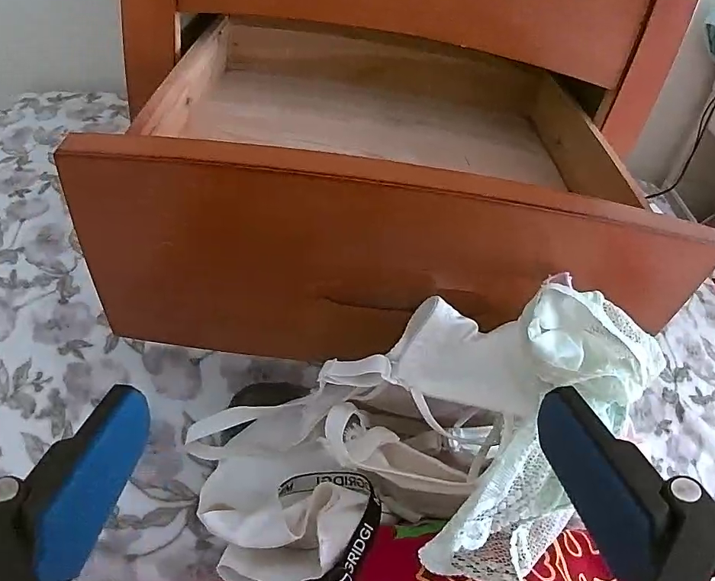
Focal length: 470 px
Operator: From where this photo was taken, how far away is the spot at 272,278? [inches] Answer in a sentence.
Robot: The camera sees the spot at 272,278 at a depth of 9.6 in.
Operator: How far back from the spot at 233,282 is the spot at 185,62 along the optical axis? [inches] Answer in a sentence.
Robot: With the spot at 233,282 set to zero depth, the spot at 185,62 sits at 2.5 in.
Operator: What's the range from the camera to the spot at 629,486? [inches] Tell me briefly.
Robot: The depth of the spot at 629,486 is 2.8 in.
Operator: Which is more close to camera, the spot at 382,57 or the spot at 520,12? Answer in a sentence.
Robot: Weighing the spot at 382,57 against the spot at 520,12 for camera distance, the nearer is the spot at 520,12.
Operator: how far away is the spot at 382,57 from the spot at 629,486
[inches] Answer in a sentence.
Robot: The straight-line distance between the spot at 629,486 and the spot at 382,57 is 18.5 in.
